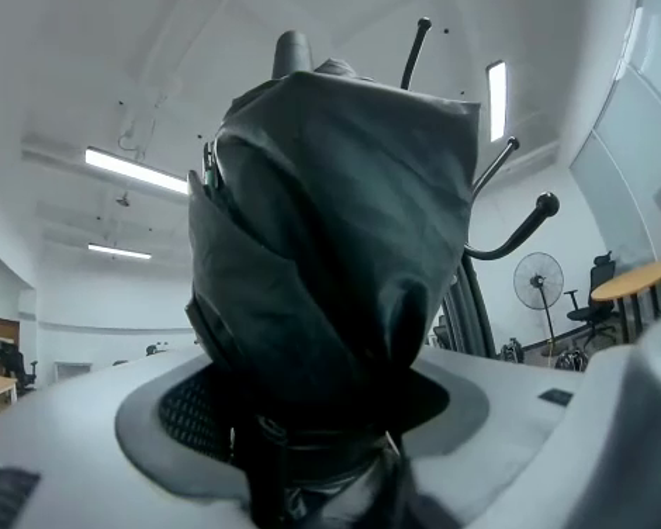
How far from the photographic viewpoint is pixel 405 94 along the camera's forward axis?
0.193 ft

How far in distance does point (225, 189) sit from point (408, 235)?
67mm

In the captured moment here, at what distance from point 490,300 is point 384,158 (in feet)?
13.265

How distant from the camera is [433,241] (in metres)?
0.075

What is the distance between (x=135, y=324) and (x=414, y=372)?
583.6 cm

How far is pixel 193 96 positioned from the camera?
5.512ft

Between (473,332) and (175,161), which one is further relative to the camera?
(175,161)

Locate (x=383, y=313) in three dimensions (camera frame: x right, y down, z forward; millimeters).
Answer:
(19, 17, 75)

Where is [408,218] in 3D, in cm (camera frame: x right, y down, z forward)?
(2.7, -1.5, 6.9)

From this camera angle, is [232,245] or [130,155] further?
[130,155]

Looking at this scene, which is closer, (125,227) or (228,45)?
(228,45)

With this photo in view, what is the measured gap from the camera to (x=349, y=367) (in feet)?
0.265

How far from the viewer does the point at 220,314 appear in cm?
7.5

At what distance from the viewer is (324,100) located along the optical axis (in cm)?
5.6

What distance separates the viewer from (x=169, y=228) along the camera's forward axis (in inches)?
147.97

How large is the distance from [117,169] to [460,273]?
2.684 meters

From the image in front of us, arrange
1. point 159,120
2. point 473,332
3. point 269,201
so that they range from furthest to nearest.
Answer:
1. point 159,120
2. point 473,332
3. point 269,201

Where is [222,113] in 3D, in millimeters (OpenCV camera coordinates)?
(-1321, -1877, 2032)

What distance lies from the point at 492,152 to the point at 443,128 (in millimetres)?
4459

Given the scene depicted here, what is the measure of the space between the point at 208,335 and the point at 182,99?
2.978 m

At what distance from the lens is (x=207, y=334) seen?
78 millimetres

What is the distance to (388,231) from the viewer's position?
0.068m

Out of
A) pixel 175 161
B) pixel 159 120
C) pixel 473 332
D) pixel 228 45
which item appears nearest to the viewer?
pixel 473 332
